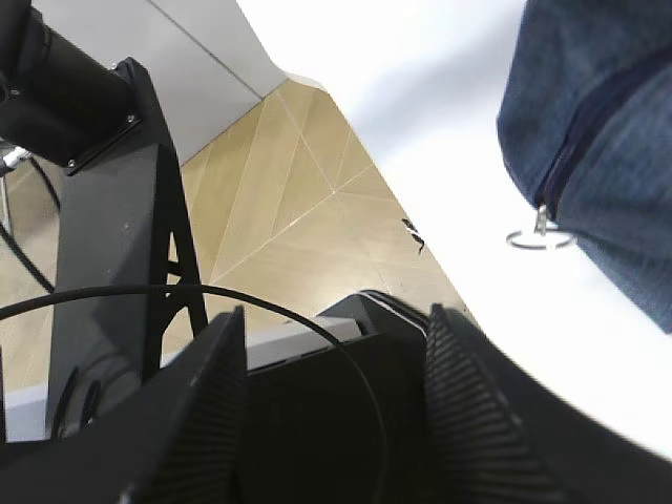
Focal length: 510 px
Input: what depth is the dark stand at pixel [105, 210] at
Report lengths in m. Round it.
Output: about 0.48 m
Input: Is the dark stand at pixel [105, 210] leftwards compared to the claw?
Output: yes
